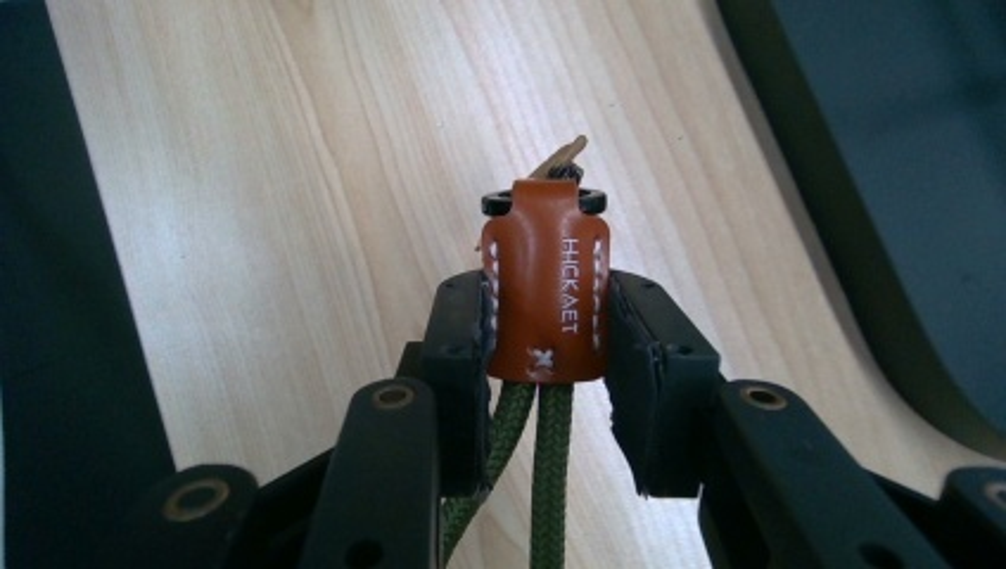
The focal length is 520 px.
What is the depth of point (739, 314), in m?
0.205
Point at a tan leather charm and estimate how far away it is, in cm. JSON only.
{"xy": [546, 240], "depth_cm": 8.8}
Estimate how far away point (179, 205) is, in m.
0.201
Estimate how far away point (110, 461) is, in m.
0.189
